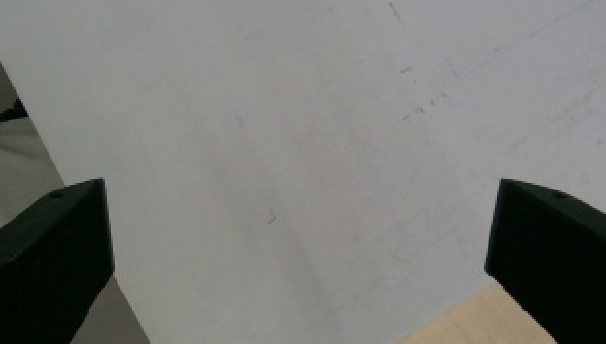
When the surface at (26, 41) and the surface at (568, 41) are compared by distance to the camera, the closer is the surface at (26, 41).
The distance from the camera to the surface at (480, 216) is 11in.
Measured in 3D, the distance from the surface at (259, 28) to the surface at (443, 273) is 8in.
